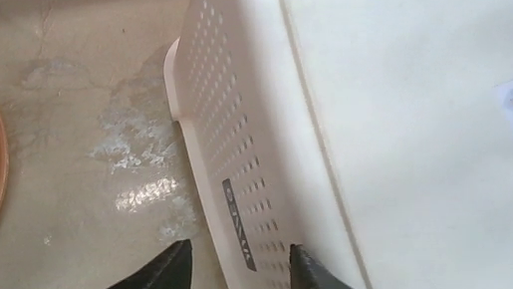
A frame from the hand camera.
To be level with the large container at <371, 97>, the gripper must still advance 53 mm.
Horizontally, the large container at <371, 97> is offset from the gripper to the right.
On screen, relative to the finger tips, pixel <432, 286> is lower.
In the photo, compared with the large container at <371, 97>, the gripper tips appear lower.
